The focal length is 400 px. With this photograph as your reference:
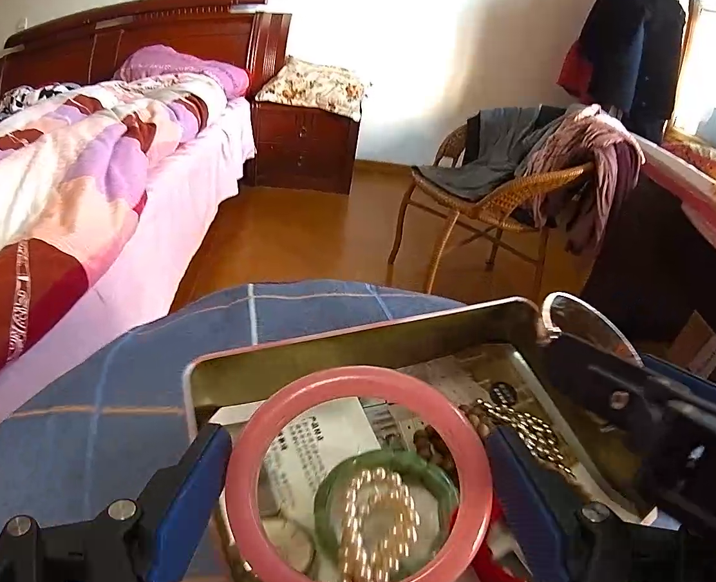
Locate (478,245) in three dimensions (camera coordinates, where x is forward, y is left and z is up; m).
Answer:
(1.760, -0.553, 0.215)

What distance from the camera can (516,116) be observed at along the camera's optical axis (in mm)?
1237

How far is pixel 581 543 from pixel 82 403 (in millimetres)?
223

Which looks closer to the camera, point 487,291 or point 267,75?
point 487,291

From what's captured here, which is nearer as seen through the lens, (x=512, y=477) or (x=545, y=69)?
(x=512, y=477)

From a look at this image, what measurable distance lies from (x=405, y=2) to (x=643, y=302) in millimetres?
1905

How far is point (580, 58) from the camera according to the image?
1.606 meters

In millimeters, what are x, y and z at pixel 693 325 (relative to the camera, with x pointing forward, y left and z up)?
(1268, -1465, -110)

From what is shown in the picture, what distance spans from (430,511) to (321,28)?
2.289 meters

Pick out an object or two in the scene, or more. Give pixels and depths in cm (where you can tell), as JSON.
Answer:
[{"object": "blue checked cloth", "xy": [64, 415], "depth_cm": 15.9}, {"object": "bed", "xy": [31, 214], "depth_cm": 46.5}, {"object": "green bangle", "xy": [386, 463]}, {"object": "pink bangle", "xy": [360, 381]}, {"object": "pearl strand", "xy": [373, 518]}, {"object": "open metal tin", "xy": [353, 334], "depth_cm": 19.3}]

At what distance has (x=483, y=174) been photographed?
1.192 meters

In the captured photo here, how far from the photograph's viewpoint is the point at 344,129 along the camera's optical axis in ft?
5.992

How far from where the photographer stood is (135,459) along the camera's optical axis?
156 millimetres

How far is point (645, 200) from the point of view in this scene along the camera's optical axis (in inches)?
45.03

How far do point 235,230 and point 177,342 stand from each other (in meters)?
1.468

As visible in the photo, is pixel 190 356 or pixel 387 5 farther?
pixel 387 5

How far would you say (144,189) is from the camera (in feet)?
2.232

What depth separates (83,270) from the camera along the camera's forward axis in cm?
45.1
